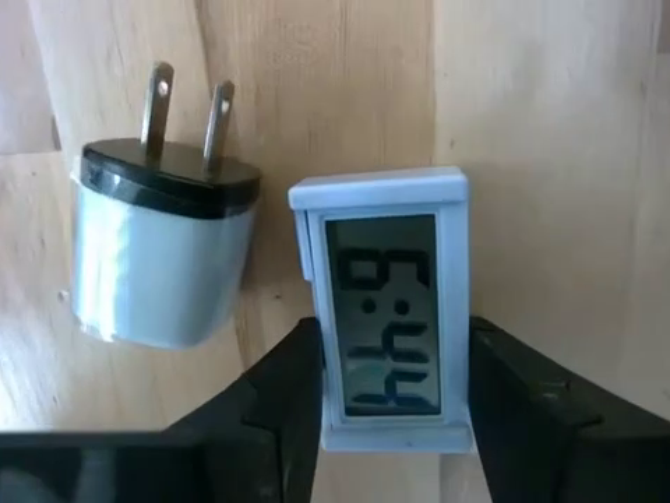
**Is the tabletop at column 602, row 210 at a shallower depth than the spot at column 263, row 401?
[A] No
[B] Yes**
A

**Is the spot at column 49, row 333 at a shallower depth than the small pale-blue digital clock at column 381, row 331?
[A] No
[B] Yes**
A

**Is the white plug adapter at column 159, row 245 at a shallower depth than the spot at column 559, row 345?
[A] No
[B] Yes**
B

